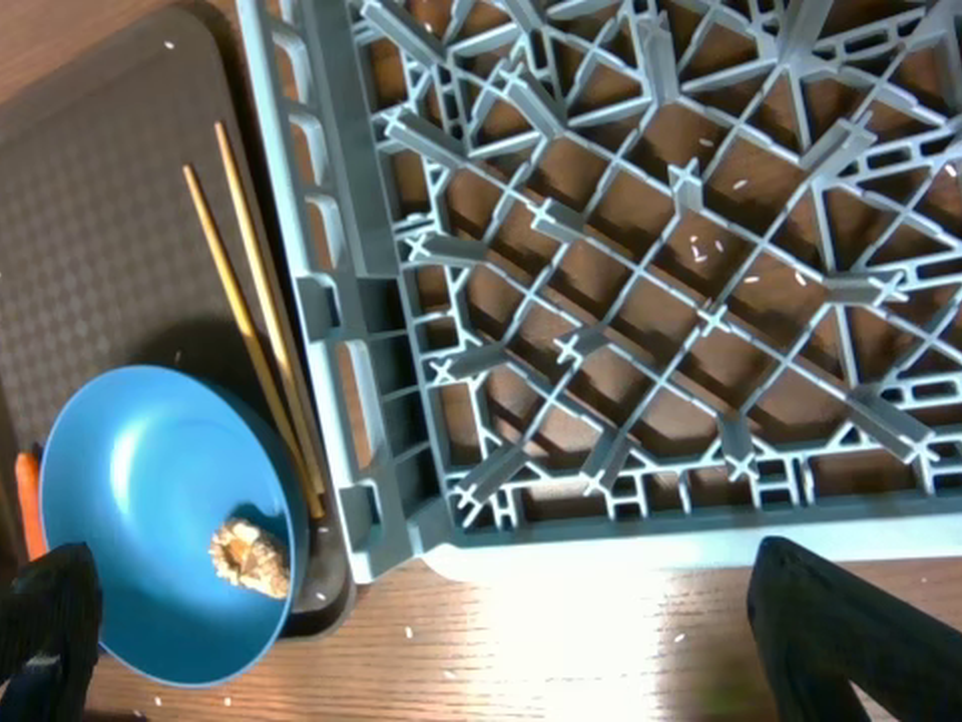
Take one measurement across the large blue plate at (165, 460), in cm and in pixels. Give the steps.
True size ~ 20.0 cm
Edges: (101, 375), (255, 661)
Size in pixels = sqrt((255 - 101)**2 + (661 - 375)**2) = 325 px
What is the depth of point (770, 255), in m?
0.299
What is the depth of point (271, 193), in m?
0.400
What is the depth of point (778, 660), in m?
0.090
